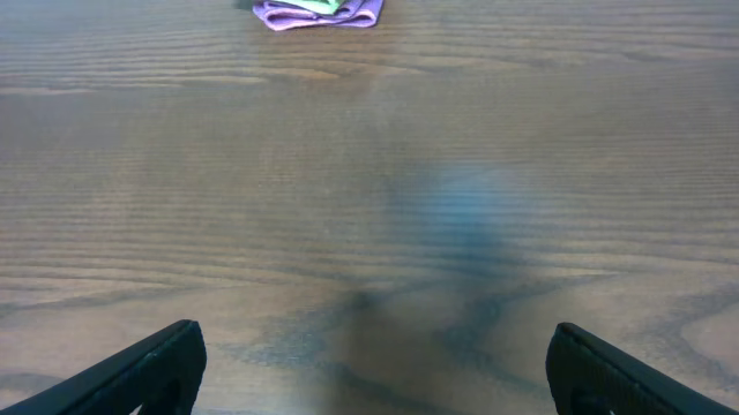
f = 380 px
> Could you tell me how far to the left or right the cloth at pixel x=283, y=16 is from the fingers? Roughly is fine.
3 inches left
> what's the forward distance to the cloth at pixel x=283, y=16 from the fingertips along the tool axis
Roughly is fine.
Roughly 12 inches
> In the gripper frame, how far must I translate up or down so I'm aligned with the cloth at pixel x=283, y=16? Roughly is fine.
3 inches up
